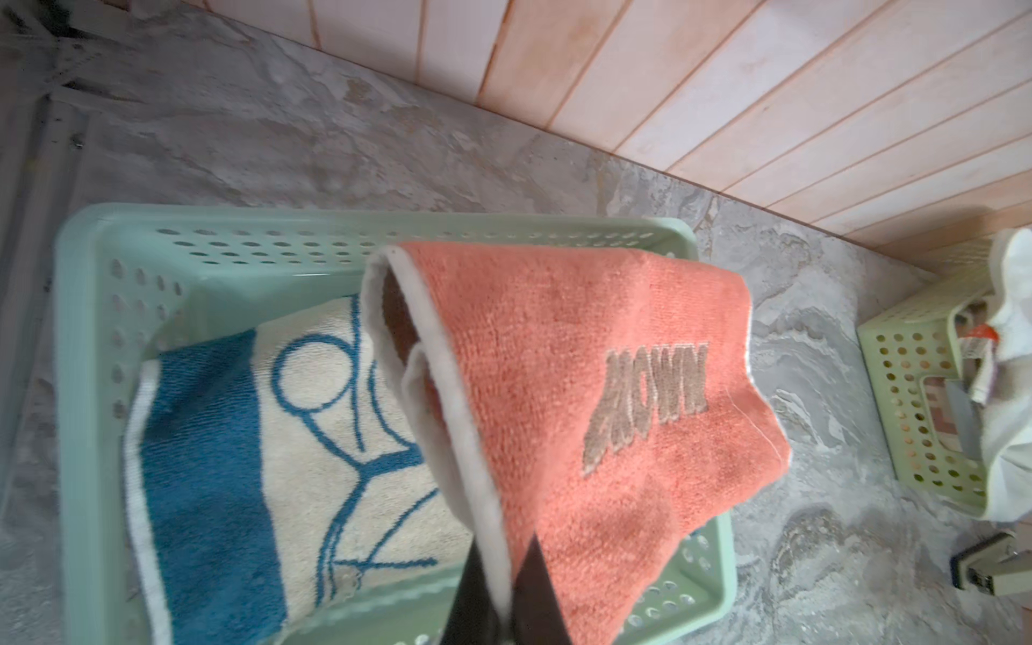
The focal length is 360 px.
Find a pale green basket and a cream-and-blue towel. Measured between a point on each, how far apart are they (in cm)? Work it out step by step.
Pale green basket: at (170, 276), depth: about 19.4 cm
Cream-and-blue towel: at (285, 502), depth: about 20.2 cm
Gap across the image: about 13.0 cm
Depth gap = 20.2 - 19.4 = 0.8 cm
Straight-line distance = sqrt(gap across the image^2 + depth gap^2) = sqrt(13.0^2 + 0.8^2) = 13.0 cm
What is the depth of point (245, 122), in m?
0.243
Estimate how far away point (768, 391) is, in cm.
38.4
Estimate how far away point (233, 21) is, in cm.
24.5
